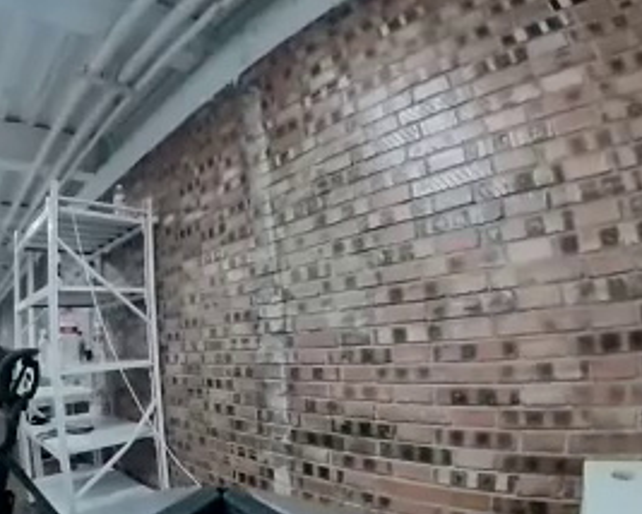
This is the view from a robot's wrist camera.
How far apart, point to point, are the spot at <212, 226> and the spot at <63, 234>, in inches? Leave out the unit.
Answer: 38.3
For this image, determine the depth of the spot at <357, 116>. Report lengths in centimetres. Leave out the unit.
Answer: 128.0
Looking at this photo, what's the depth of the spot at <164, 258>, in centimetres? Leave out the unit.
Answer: 191.9
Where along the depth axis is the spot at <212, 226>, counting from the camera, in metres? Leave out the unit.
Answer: 1.682
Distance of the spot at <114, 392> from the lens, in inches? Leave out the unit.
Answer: 84.7
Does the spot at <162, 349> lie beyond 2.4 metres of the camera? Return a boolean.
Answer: false
